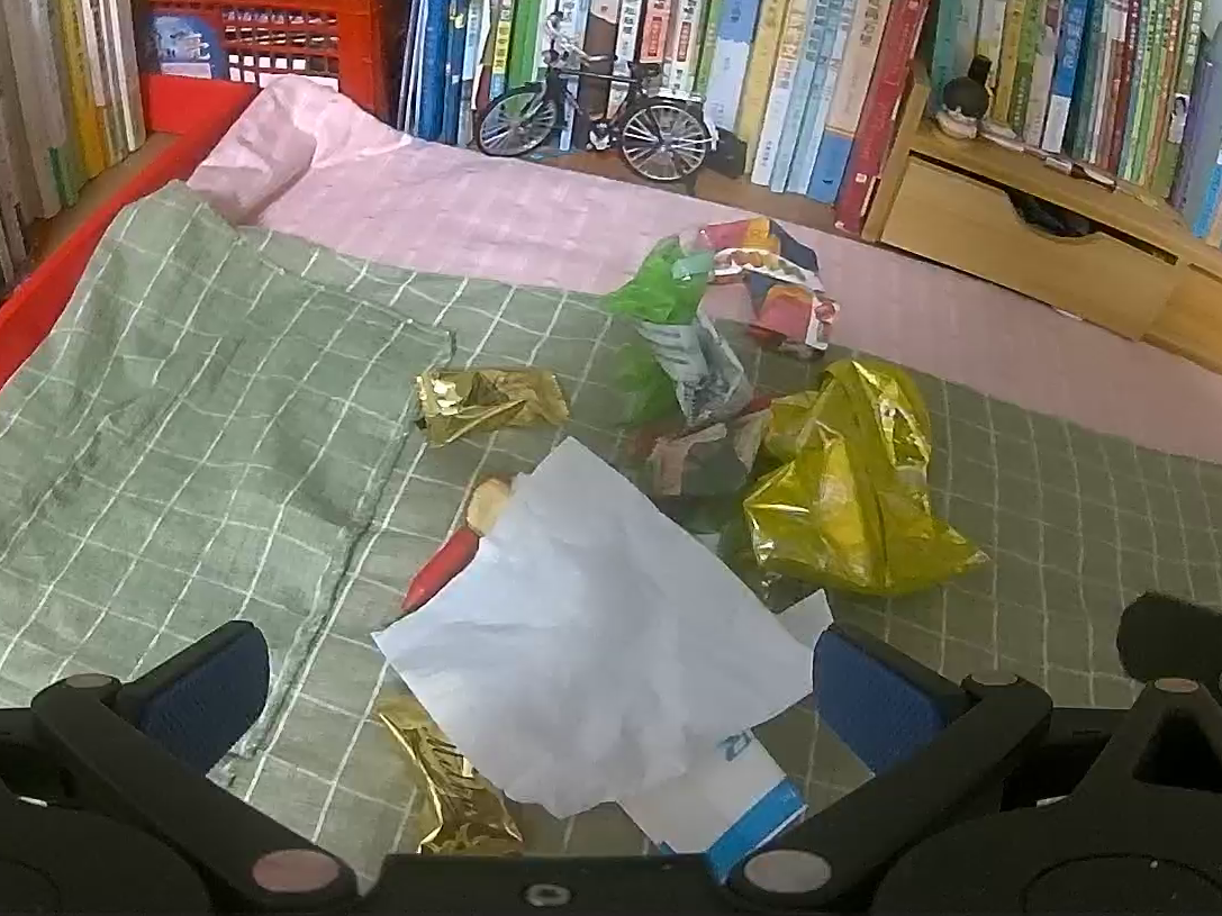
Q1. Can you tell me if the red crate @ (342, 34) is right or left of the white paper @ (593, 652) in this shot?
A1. Left

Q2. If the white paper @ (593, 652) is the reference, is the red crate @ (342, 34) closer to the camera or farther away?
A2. Farther

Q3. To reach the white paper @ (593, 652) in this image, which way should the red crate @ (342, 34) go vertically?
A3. Down

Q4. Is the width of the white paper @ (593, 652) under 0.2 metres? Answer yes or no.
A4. Yes

